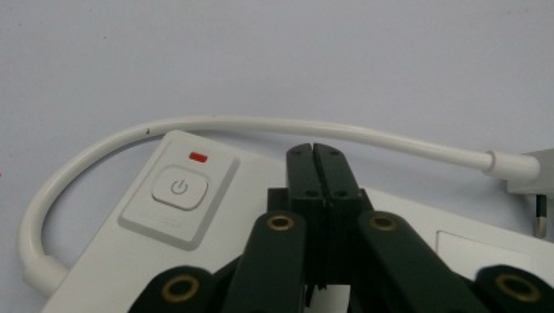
> Length of the straight line joining the spot at pixel (535, 59) and the spot at pixel (479, 80)?
1: 5 cm
2: 16 cm
3: 3 cm
4: 9 cm
1: 5 cm
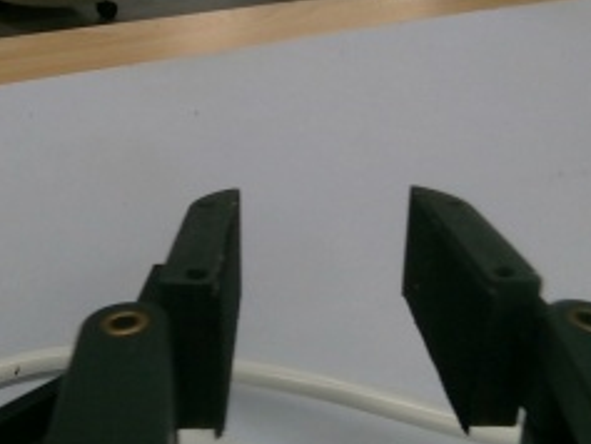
> Length of the straight line joining the spot at pixel (293, 333) and the spot at pixel (504, 78)?
1: 25 cm
2: 46 cm
1: 25 cm
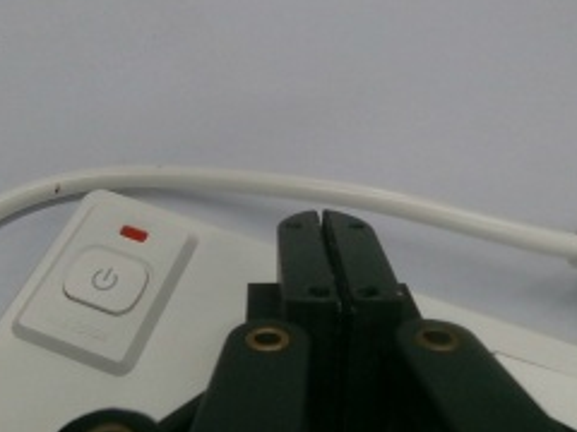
> Length of the straight line joining the spot at pixel (70, 296) and the spot at pixel (568, 409)?
1: 6 cm
2: 35 cm
3: 19 cm
4: 11 cm
4: 11 cm
